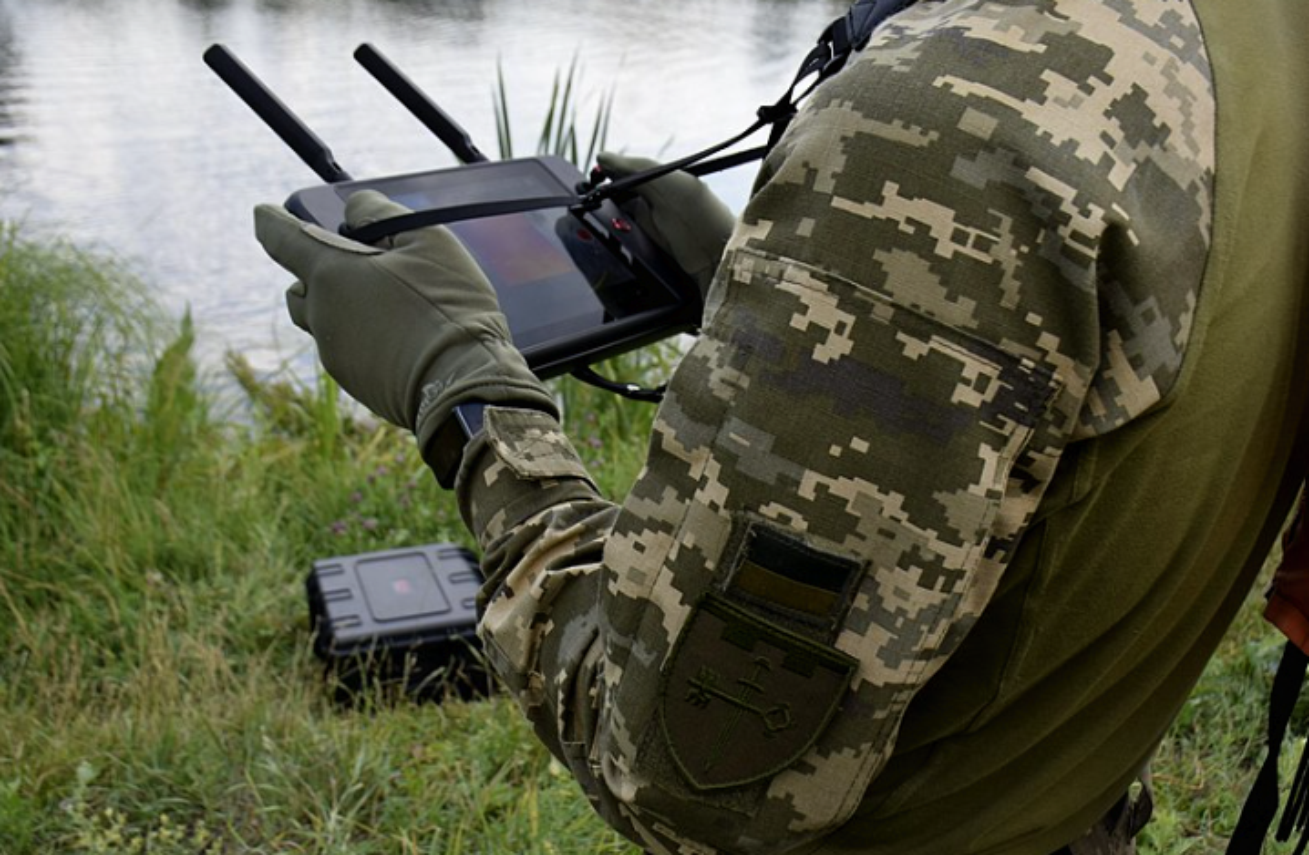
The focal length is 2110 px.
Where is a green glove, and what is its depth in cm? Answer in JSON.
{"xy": [398, 318], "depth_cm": 108.1}
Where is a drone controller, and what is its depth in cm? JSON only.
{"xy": [507, 230], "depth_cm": 117.1}
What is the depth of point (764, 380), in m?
0.827
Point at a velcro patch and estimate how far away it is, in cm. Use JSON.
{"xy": [744, 695], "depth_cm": 86.0}
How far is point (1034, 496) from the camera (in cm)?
82.8
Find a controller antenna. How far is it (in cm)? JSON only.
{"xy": [276, 113], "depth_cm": 119.5}
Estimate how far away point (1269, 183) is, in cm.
83.4
